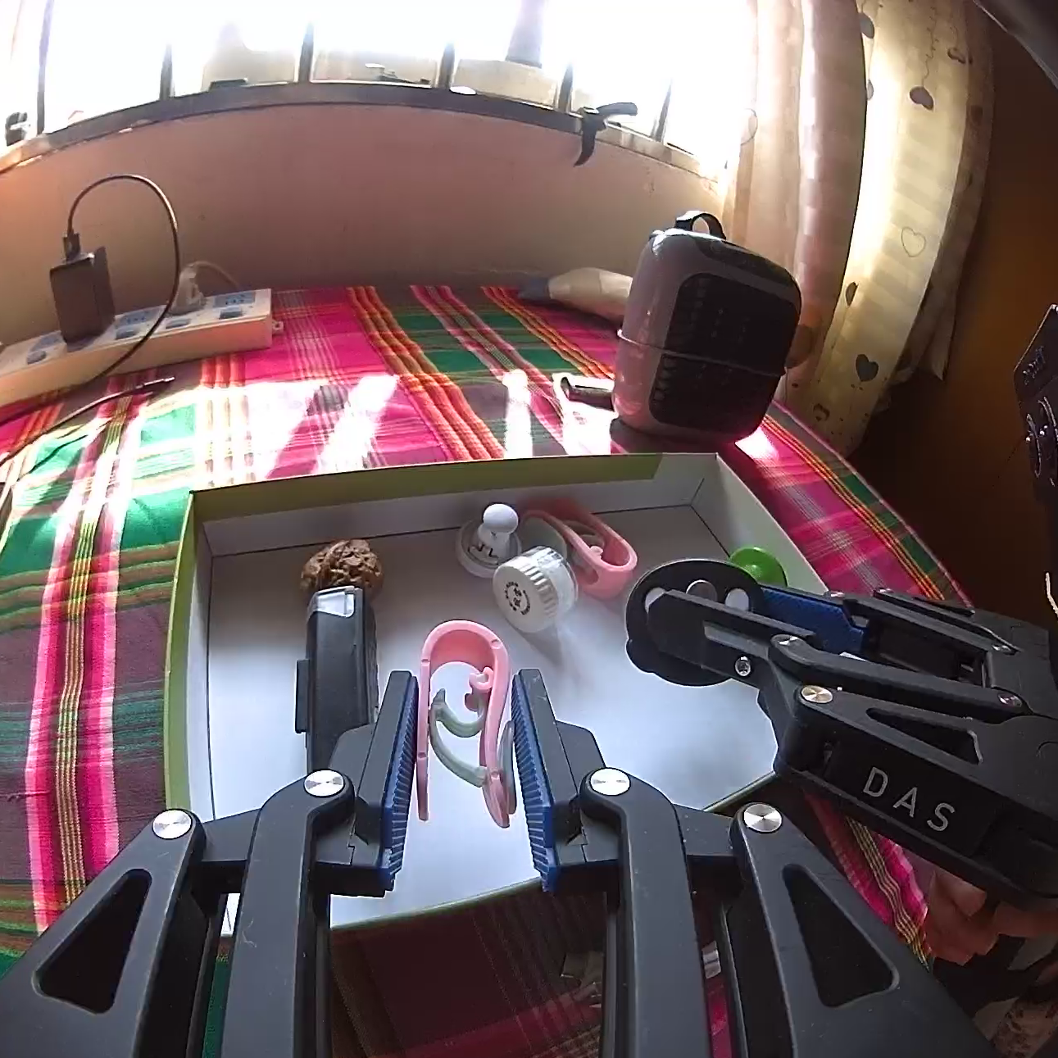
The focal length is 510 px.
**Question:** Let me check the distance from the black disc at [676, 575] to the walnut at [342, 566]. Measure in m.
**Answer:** Around 0.109 m

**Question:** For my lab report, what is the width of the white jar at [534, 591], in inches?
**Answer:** Around 1.2 in

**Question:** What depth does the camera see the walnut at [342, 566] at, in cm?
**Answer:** Around 16.5 cm

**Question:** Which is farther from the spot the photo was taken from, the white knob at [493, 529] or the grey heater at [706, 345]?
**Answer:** The grey heater

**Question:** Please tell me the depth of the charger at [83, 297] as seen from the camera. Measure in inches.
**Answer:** Around 10.0 in

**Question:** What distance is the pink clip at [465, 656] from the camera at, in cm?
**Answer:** Around 12.2 cm

